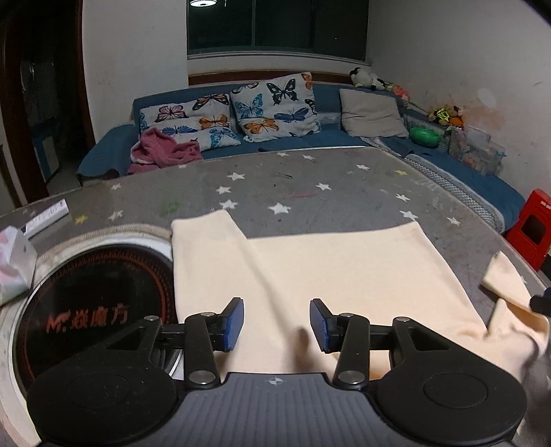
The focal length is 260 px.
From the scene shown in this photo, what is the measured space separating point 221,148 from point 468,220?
1349 millimetres

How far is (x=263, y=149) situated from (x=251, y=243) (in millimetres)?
1283

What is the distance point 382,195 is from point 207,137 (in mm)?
1288

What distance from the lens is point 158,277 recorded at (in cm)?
25.0

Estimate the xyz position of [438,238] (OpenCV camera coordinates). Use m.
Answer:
(0.224, -0.005, 0.306)

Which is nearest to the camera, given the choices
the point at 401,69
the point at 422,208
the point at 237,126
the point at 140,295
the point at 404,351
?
the point at 404,351

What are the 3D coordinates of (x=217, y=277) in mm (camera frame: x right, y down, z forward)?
(-57, 34, 239)

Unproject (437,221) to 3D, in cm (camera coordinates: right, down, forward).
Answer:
(24.6, -3.2, 33.9)

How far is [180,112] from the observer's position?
1.394 metres

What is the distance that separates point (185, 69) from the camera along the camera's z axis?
142.1 cm

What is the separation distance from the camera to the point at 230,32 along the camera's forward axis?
180.9cm

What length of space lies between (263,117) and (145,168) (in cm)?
87.0

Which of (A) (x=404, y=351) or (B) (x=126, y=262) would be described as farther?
(B) (x=126, y=262)

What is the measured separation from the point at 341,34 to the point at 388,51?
56.1 centimetres

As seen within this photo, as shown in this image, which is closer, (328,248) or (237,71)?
(328,248)

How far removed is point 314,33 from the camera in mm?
2015

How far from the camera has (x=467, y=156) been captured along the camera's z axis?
1.415 metres

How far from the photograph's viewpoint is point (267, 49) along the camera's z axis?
2.004 meters

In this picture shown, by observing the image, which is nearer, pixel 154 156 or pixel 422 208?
pixel 422 208

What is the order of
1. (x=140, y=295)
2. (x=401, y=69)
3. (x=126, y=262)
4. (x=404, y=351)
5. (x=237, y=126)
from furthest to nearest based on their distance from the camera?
(x=401, y=69) > (x=237, y=126) > (x=126, y=262) > (x=140, y=295) > (x=404, y=351)

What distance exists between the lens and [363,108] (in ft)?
5.852

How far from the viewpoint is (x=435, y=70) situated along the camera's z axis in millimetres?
1587

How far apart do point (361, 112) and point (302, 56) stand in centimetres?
89.8
